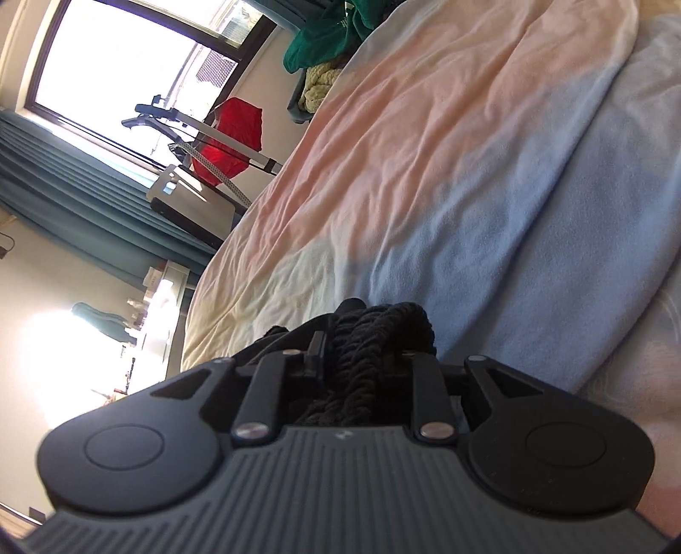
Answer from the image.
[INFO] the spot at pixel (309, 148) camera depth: 18.1in
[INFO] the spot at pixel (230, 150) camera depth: 46.8in
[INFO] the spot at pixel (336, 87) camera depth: 17.5in
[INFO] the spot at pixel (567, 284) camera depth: 4.9in
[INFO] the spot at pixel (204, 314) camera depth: 22.8in
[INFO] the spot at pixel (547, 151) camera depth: 6.2in
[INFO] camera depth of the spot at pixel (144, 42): 46.4in
